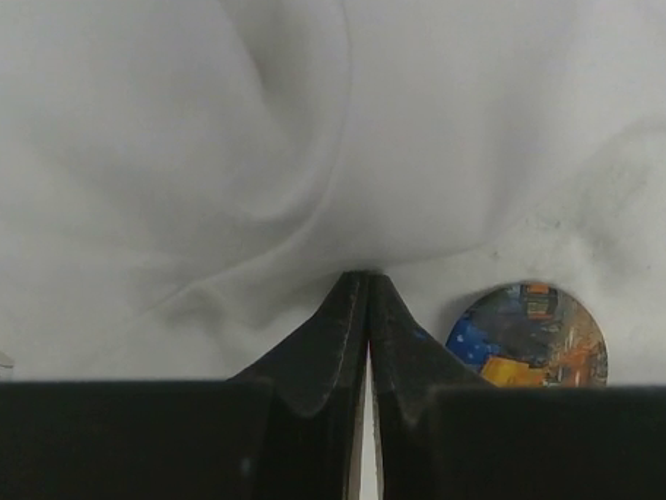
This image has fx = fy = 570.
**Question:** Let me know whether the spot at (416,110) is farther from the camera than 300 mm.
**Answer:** Nope

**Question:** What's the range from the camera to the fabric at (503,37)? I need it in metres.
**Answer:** Approximately 0.119 m

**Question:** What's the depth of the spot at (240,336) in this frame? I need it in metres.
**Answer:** Approximately 0.158 m

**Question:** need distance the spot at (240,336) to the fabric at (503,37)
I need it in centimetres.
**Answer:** Approximately 10.0 cm

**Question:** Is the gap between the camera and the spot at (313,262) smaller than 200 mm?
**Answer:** Yep

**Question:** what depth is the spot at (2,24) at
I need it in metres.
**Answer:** Approximately 0.126 m

